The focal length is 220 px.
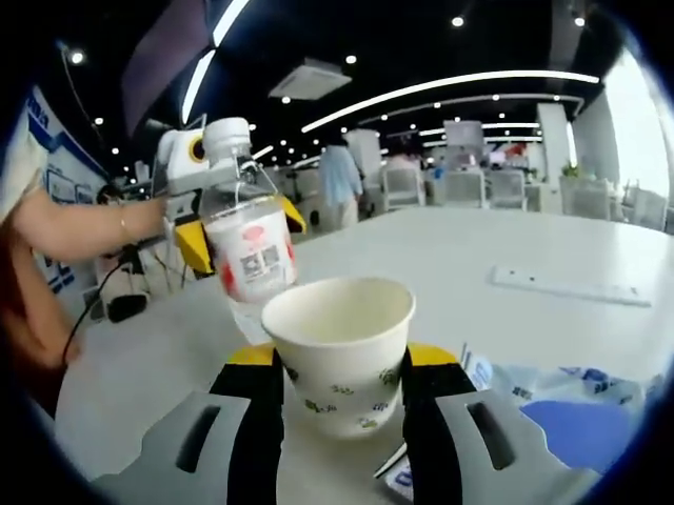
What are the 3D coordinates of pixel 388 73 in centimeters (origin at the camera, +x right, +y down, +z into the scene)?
(76.2, -285.6, 275.1)

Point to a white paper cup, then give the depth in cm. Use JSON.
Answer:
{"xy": [339, 352], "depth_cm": 6.9}

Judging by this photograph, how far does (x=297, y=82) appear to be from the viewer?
244.8 cm

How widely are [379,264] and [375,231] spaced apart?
22.9 centimetres

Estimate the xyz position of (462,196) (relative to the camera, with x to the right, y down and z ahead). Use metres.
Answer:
(1.205, -0.521, 1.943)

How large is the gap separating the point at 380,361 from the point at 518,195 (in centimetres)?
283.1

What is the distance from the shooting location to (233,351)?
186 millimetres

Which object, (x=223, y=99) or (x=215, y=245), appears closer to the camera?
(x=215, y=245)

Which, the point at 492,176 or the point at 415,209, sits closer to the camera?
the point at 415,209

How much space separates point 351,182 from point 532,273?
2.351 m

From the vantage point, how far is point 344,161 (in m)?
2.364

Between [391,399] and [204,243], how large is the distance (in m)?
0.135

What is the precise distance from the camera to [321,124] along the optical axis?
4608 millimetres

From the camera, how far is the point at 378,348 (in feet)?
0.234

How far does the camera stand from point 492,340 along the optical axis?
0.148m

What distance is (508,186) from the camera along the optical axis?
2.002 metres

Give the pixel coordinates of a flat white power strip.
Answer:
(570, 285)

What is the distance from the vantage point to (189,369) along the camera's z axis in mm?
156

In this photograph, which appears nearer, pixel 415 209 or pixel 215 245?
pixel 215 245

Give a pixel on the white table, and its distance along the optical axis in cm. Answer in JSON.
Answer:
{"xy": [453, 253], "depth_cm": 35.7}
